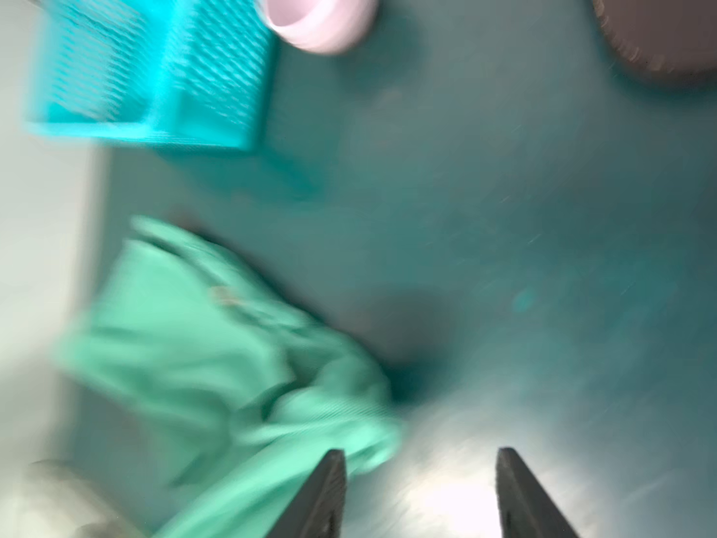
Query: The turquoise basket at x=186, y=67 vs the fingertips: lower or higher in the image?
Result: higher
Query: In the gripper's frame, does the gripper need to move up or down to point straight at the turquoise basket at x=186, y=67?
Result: up
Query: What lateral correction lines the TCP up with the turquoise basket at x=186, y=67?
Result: 20.8 centimetres to the left
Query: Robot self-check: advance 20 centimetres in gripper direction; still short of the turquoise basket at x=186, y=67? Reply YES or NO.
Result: YES
